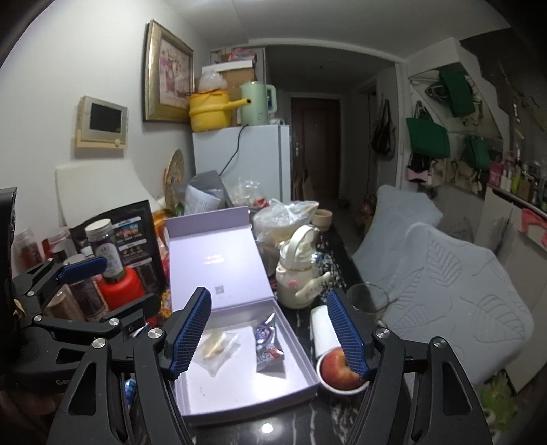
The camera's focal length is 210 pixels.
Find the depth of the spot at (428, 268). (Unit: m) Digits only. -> 0.400
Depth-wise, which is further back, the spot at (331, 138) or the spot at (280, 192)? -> spot at (331, 138)
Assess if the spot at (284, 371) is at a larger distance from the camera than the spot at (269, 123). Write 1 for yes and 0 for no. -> 0
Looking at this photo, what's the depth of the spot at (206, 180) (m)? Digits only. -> 0.635
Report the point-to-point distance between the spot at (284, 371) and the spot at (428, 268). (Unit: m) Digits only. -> 0.405
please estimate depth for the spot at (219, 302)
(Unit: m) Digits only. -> 0.418
